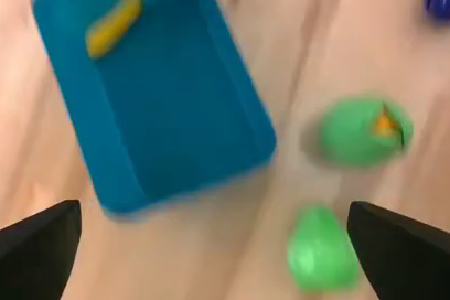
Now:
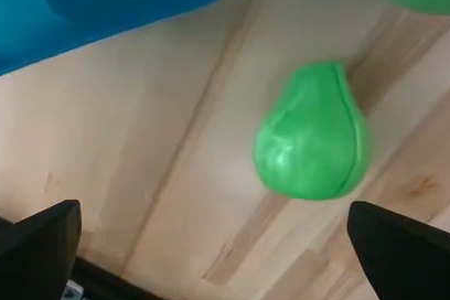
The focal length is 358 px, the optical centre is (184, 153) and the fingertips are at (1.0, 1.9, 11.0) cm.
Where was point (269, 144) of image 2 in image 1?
[298, 249]
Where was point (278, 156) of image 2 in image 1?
[305, 255]
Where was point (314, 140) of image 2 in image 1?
[324, 247]
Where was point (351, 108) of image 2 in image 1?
[340, 226]
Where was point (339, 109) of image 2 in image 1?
[333, 225]
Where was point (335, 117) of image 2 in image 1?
[333, 231]
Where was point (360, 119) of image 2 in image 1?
[346, 232]
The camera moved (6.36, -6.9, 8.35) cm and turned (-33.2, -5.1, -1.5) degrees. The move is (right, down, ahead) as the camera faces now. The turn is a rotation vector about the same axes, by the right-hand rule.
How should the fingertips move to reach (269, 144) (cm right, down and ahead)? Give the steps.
Same point in image 1: (298, 249)
Lens distortion: small
Without the rotation = (298, 249) rotated by (33.2, 5.1, 1.5) degrees = (337, 39)
Disparity in y = 39 − 144 = -105 px
Pixels from centre = 39 − 153 = -114 px
Depth = (focal length × move down − pixels from centre × move ahead) / disparity = (358 × (-6.9) − (-114) × 8.35) / (-105) = (-2470.2 − (-951.9)) / (-105) = -1518.3 / (-105) = 14.5 cm
Right of the camera = (x − centre x) × depth / focal length = (269 − 184) × 14.5 / 358 = 3.4 cm
Down from the camera = (y − centre y) × depth / focal length = (144 − 153) × 14.5 / 358 = -0.4 cm
From the fingertips = (right, down, depth) − fingertips = (3.4, -0.4, 14.5) − (1.0, 1.9, 11.0) = (2.4, -2.3, 3.5) cm
If I closed now, would that point be between the fingertips? no
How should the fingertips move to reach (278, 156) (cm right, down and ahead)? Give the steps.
Same point in image 1: (305, 255)
Lens distortion: small
Without the rotation = (305, 255) rotated by (33.2, 5.1, 1.5) degrees = (343, 45)
Disparity in y = 45 − 156 = -111 px
Pixels from centre = 45 − 153 = -108 px
Depth = (focal length × move down − pixels from centre × move ahead) / disparity = (358 × (-6.9) − (-108) × 8.35) / (-111) = (-2470.2 − (-901.8)) / (-111) = -1568.4 / (-111) = 14.1 cm
Right of the camera = (x − centre x) × depth / focal length = (278 − 184) × 14.1 / 358 = 3.7 cm
Down from the camera = (y − centre y) × depth / focal length = (156 − 153) × 14.1 / 358 = 0.1 cm
From the fingertips = (right, down, depth) − fingertips = (3.7, 0.1, 14.1) − (1.0, 1.9, 11.0) = (2.7, -1.8, 3.1) cm
If I closed now, would that point be between the fingertips? no
